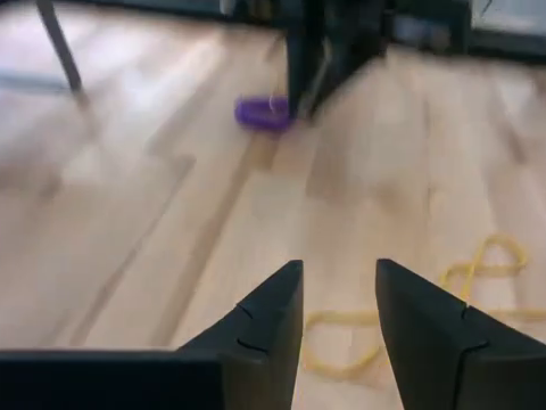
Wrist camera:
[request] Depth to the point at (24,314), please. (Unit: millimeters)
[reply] ~199 mm.
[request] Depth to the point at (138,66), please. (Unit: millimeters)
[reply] ~408 mm.
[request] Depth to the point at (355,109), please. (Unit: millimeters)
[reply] ~347 mm.
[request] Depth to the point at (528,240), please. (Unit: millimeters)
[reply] ~226 mm.
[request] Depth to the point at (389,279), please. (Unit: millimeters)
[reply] ~91 mm.
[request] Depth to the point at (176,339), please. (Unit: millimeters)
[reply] ~186 mm.
